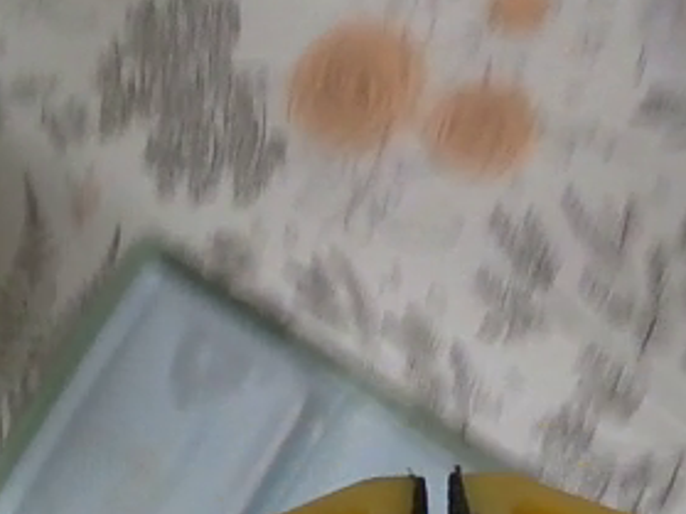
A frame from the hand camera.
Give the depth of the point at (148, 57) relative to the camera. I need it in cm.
I'd estimate 31.1cm.
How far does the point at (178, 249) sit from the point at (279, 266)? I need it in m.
Just about 0.034m.
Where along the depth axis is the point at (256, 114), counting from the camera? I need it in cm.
Somewhere near 29.0cm.
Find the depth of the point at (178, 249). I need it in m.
That's 0.288m.
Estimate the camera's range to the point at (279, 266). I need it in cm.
Maybe 27.4cm.
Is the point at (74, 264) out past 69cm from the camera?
no
